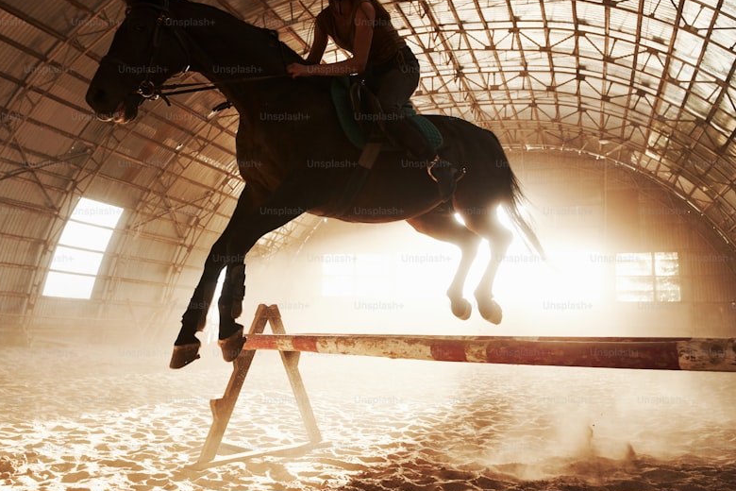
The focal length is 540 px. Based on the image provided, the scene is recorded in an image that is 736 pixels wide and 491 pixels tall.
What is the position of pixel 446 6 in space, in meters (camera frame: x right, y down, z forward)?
(2.69, -8.23, 18.64)

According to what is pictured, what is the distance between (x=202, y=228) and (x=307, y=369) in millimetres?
11916

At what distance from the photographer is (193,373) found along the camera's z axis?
15.7 meters

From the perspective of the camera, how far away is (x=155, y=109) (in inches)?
779

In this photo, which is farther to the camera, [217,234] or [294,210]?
[217,234]

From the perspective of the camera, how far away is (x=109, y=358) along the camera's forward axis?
61.2ft

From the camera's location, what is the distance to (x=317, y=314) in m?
34.3

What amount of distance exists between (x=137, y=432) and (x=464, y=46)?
18.8 metres

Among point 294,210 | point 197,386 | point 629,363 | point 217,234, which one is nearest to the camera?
point 629,363

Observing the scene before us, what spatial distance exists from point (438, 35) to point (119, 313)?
60.7ft

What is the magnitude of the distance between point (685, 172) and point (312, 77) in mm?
28511

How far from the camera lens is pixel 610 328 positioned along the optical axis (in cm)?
3038

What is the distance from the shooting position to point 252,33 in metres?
3.90

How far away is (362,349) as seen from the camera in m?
4.39

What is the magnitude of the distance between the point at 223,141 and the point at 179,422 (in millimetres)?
17662

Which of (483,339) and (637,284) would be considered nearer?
(483,339)

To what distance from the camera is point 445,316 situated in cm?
3203

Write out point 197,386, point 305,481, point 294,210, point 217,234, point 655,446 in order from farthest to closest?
1. point 217,234
2. point 197,386
3. point 655,446
4. point 305,481
5. point 294,210

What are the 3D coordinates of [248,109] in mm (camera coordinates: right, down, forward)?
(-849, -968, 3778)

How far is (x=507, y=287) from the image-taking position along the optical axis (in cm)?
3120

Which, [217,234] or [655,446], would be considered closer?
[655,446]

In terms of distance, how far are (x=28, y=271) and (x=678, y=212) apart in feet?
104

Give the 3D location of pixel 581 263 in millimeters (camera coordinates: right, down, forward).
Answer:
(11869, 998, 31279)
